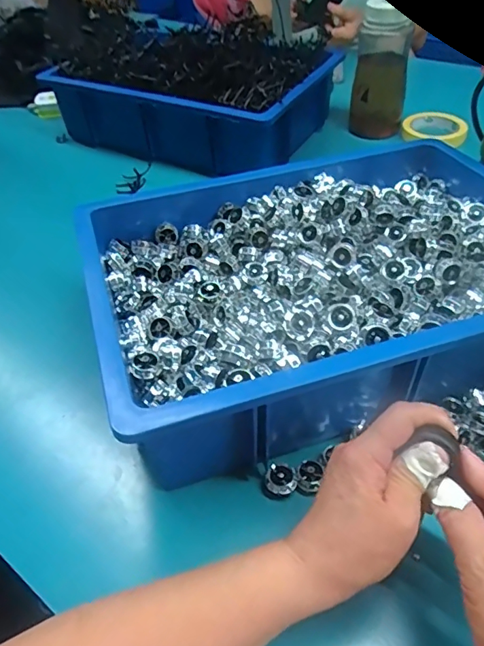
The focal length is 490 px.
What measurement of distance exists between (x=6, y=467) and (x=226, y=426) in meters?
0.20

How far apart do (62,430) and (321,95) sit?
715 millimetres

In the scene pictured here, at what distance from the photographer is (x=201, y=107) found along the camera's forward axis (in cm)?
73.3

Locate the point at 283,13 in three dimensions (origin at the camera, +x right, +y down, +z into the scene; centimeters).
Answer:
(9.3, -68.7, 109.1)

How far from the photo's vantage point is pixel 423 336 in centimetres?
35.7

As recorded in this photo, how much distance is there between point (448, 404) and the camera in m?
0.43

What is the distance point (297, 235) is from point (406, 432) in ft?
0.86

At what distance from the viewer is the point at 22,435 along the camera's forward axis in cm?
44.4

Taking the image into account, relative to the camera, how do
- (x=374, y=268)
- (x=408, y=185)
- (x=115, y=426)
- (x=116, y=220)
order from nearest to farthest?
(x=115, y=426)
(x=374, y=268)
(x=116, y=220)
(x=408, y=185)

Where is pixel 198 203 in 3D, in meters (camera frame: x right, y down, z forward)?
(-0.050, -0.139, 0.573)

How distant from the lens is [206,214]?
572mm

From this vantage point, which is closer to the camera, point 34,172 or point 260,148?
point 260,148

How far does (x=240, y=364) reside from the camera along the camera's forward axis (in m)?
0.36

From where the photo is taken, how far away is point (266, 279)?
494 mm

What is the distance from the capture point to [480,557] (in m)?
0.25

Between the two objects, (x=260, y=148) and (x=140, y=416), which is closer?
(x=140, y=416)

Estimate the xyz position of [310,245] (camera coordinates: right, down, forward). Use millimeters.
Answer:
(70, -79, 500)

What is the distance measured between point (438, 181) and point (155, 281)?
1.218 ft

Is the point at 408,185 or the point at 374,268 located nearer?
the point at 374,268

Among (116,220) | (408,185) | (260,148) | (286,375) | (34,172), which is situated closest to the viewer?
(286,375)

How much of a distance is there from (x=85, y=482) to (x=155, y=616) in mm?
155

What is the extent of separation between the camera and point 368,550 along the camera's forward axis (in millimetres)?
272

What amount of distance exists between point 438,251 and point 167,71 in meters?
0.57
